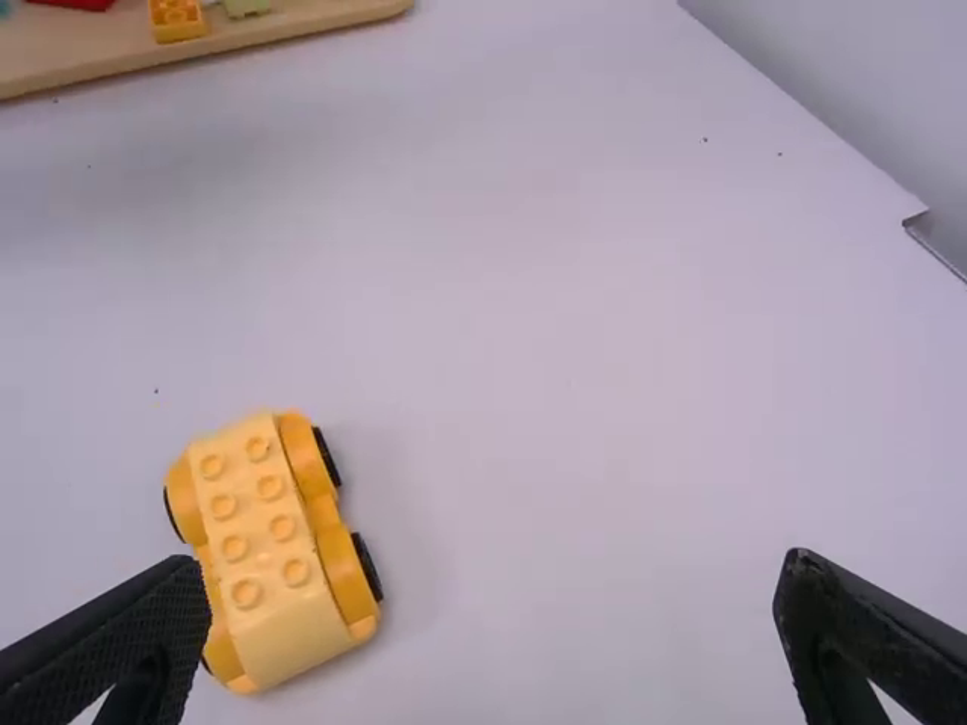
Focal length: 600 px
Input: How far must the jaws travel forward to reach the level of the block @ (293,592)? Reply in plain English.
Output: Only counting the approach direction, the block @ (293,592) is forward of the fingertip plane by 6.6 cm.
